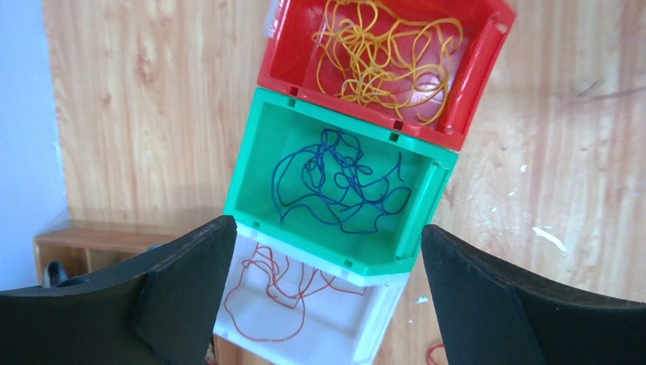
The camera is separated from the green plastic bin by 34 centimeters.
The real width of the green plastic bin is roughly 12 centimeters.
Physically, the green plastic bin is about 18 centimeters in length.
